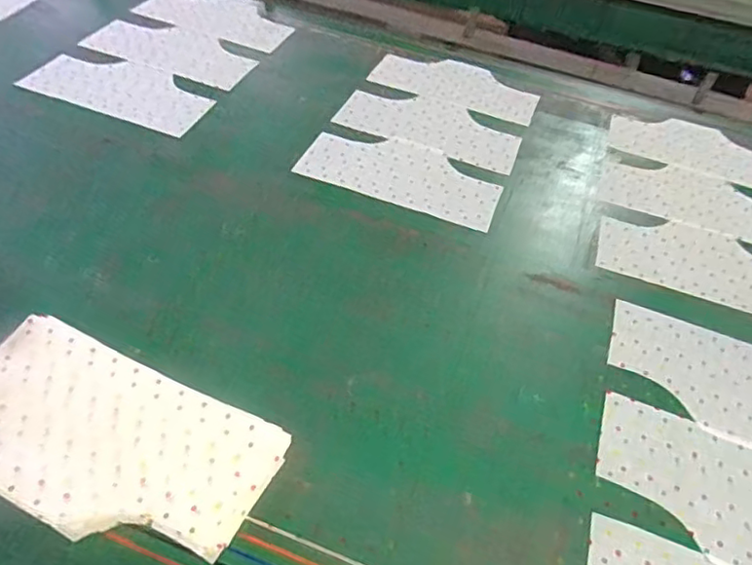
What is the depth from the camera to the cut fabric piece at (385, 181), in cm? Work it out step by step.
Edge pixels: (311, 143), (499, 201)
Actual size across the line of sight ≈ 32.1 cm
Size in the image = √((499 − 311)² + (201 − 143)²) = 197 px
Focal length ≈ 600 px
Distance from the camera = focal length × actual size ÷ size in the image = 600 × 32.1 ÷ 197 = 97.8 cm
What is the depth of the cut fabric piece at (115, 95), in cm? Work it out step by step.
Edge pixels: (15, 83), (214, 103)
Actual size across the line of sight ≈ 35.2 cm
Size in the image = √((214 − 15)² + (103 − 83)²) = 200 px
Distance from the camera = focal length × actual size ÷ size in the image = 600 × 35.2 ÷ 200 = 105.6 cm
